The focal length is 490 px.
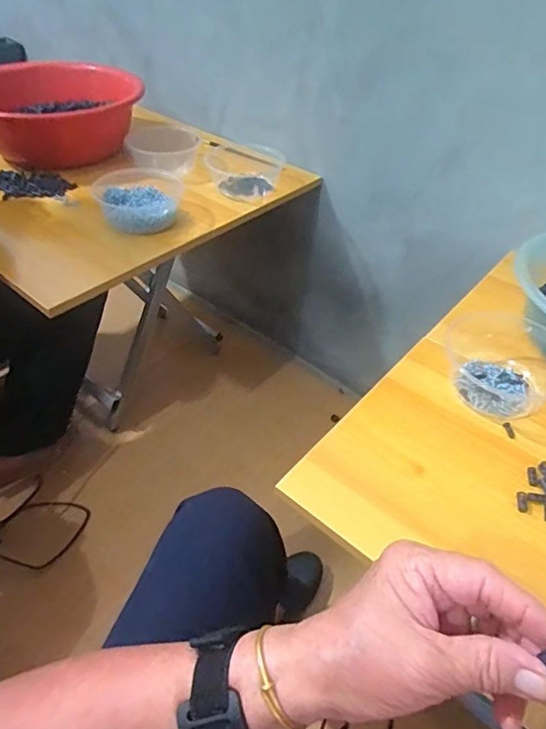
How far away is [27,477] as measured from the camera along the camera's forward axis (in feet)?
3.174

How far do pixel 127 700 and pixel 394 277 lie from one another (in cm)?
83.9

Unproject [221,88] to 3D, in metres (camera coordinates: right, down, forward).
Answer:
(-0.106, -0.566, 1.008)

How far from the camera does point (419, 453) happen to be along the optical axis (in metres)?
0.489

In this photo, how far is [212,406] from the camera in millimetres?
1137

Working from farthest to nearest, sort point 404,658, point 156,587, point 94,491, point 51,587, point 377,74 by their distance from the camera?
point 94,491, point 51,587, point 377,74, point 156,587, point 404,658

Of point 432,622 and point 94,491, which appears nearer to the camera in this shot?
point 432,622

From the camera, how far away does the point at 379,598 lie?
0.225m

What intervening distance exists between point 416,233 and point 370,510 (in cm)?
58.4

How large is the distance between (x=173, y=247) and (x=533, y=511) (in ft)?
1.880

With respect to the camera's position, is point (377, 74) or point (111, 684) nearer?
point (111, 684)

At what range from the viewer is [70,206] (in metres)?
0.833

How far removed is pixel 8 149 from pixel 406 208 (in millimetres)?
757

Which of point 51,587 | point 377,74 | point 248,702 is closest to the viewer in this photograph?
point 248,702

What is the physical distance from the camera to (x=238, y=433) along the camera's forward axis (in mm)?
1088

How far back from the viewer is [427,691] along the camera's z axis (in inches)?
7.95

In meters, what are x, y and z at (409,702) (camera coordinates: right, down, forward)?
(0.056, 0.139, 0.202)

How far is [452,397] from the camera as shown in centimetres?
54.0

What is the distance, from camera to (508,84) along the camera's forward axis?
0.659 metres

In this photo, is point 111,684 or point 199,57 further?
point 199,57

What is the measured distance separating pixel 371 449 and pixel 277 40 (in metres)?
0.746

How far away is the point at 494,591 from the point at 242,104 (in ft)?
3.304

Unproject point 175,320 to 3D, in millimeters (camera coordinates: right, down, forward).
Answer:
(-274, -122, 1378)
